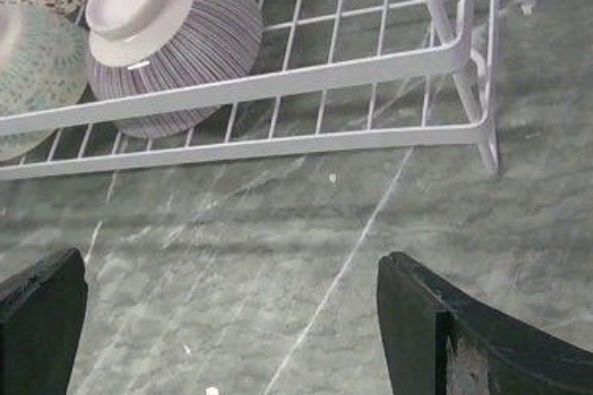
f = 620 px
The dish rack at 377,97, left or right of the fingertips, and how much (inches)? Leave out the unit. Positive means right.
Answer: 2.9
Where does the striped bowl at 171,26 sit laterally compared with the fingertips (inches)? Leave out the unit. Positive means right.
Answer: -1.6
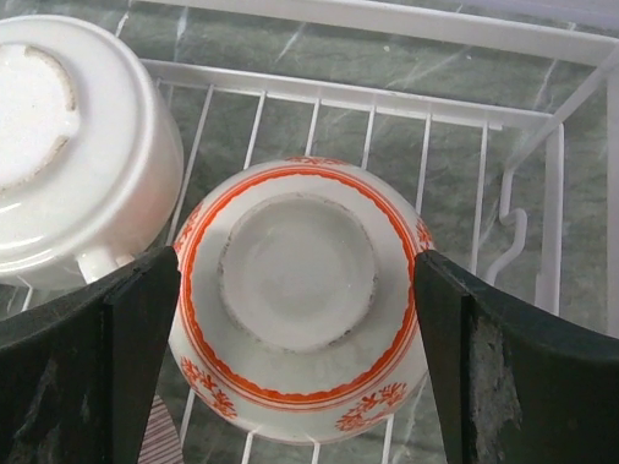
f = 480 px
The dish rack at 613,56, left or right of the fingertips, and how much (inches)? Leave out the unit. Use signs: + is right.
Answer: 4.1
